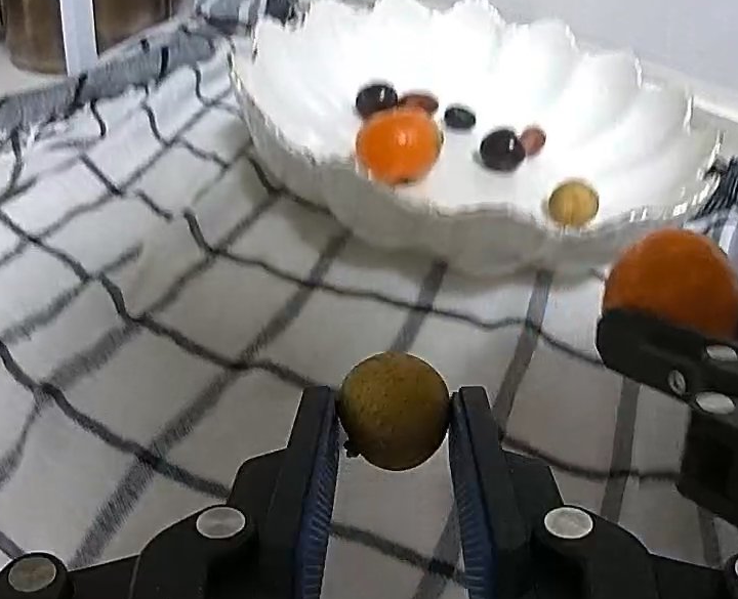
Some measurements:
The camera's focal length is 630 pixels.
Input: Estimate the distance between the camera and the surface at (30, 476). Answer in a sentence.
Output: I'd estimate 20.4 cm.
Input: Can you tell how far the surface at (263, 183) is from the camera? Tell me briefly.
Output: Depth: 35.3 cm.
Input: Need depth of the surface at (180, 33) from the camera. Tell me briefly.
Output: About 45.7 cm from the camera.
